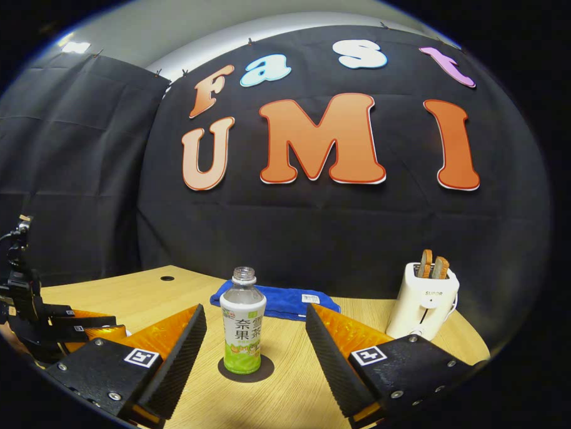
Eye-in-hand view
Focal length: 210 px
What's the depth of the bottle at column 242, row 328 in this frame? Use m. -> 0.184 m.
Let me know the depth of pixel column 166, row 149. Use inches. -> The camera is 29.9 in from pixel column 166, row 149.
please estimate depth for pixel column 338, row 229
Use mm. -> Approximately 507 mm.
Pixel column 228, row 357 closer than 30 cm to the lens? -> Yes
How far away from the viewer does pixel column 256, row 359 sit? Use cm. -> About 20.0 cm from the camera.
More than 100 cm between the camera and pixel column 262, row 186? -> No
